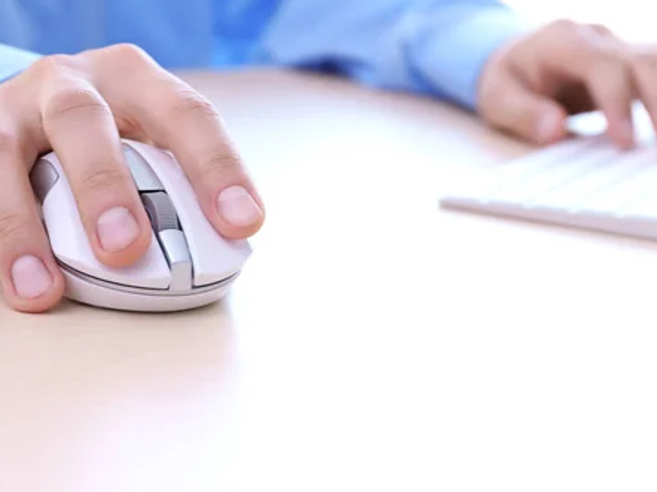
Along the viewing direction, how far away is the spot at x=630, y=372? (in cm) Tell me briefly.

That's 47.4 cm.

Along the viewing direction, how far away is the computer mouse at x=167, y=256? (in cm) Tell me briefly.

That's 49.8 cm.

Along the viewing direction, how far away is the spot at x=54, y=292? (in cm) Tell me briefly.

That's 50.5 cm.

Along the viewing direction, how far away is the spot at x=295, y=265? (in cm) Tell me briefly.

That's 55.5 cm.

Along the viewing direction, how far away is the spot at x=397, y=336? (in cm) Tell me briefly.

That's 49.5 cm.

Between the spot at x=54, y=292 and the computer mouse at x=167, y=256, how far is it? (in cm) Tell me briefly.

Approximately 3.8 cm.

